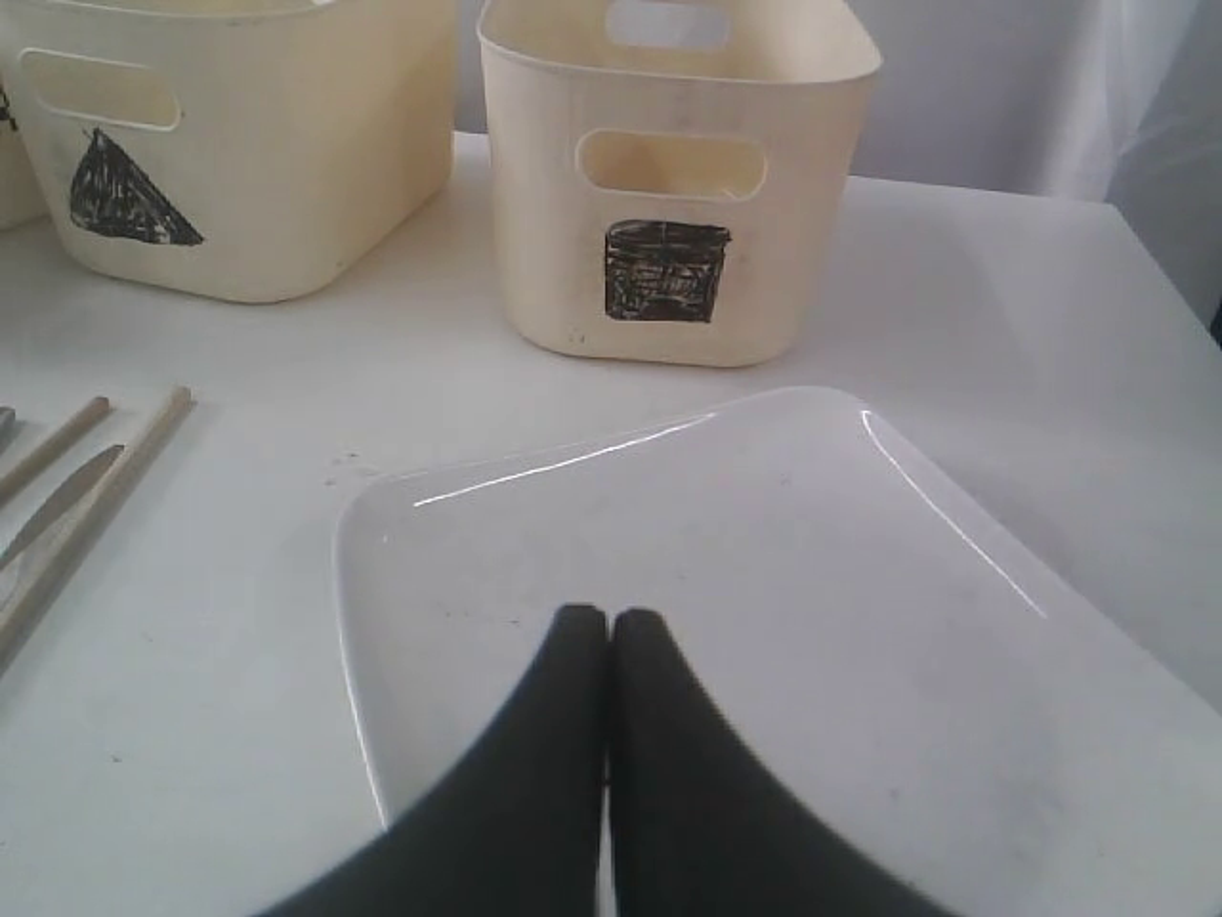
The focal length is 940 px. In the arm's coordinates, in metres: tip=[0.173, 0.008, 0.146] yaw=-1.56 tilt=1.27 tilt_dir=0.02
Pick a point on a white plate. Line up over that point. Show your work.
White plate: at (802, 575)
Spot straight below the gripper: below the picture
Error right in the picture ≈ 0.076 m
Error up in the picture ≈ 0.169 m
Picture right, in the arm's axes = (cos(yaw), sin(yaw)) = (cos(-1.56), sin(-1.56)) = (0.011, -1.000)
Picture up, in the arm's axes = (-sin(yaw), cos(yaw)) = (1.000, 0.011)
Move = error right · picture right + error up · picture up = 0.076 · (0.011, -1.000) + 0.169 · (1.000, 0.011) = (0.170, -0.074) m
Target = tip + move = (0.173, 0.008) + (0.170, -0.074) = (0.343, -0.066) m
Distance to move = √(0.170² + (-0.074)²) = 0.185 m
Lined up already (within 0.02 m)? 0.185 ≥ 0.02, so no
